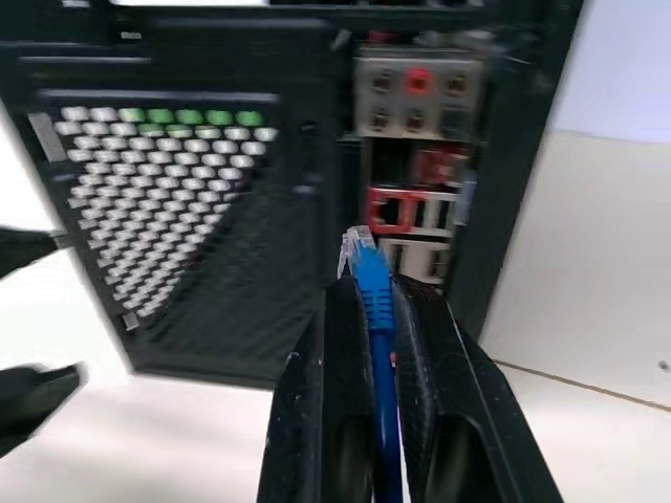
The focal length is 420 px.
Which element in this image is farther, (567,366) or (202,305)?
(567,366)

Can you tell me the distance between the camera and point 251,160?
14.8 centimetres

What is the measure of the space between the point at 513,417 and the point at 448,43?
10.8 centimetres

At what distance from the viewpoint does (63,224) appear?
17.7 cm

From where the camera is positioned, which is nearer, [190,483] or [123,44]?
[123,44]

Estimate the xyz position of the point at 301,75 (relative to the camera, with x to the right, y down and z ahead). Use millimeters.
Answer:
(-9, -55, 128)

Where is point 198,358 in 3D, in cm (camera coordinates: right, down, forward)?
(-7.1, 5.8, 22.3)

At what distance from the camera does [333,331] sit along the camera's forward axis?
2.75 inches

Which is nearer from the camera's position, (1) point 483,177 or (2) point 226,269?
(1) point 483,177

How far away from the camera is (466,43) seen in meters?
0.122

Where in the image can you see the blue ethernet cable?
(373, 288)

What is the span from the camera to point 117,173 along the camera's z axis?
0.519 feet

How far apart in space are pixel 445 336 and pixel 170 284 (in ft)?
0.504

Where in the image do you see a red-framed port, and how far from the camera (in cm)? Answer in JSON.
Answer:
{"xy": [390, 210], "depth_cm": 15.5}

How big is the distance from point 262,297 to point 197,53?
103mm

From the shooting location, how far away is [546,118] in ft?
0.413

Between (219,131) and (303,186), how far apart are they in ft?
0.113

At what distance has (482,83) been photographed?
0.124m

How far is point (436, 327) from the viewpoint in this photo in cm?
7.2
